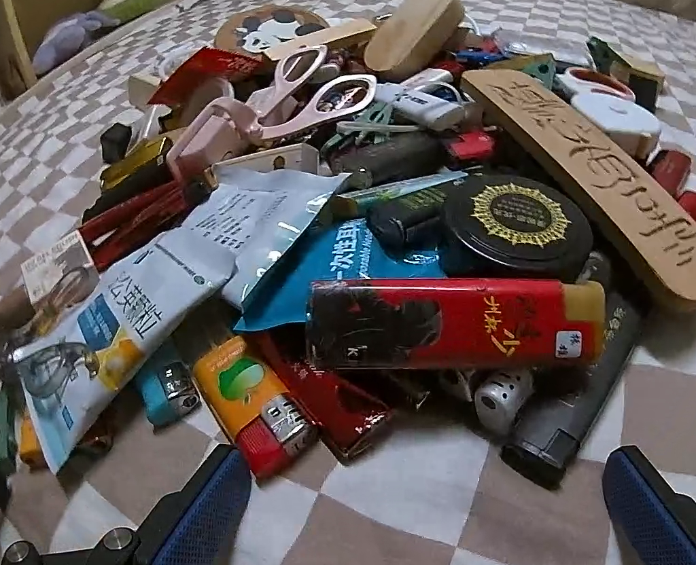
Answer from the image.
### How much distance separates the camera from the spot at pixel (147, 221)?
191 mm

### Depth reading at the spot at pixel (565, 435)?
94 mm

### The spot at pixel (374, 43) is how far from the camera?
271 mm

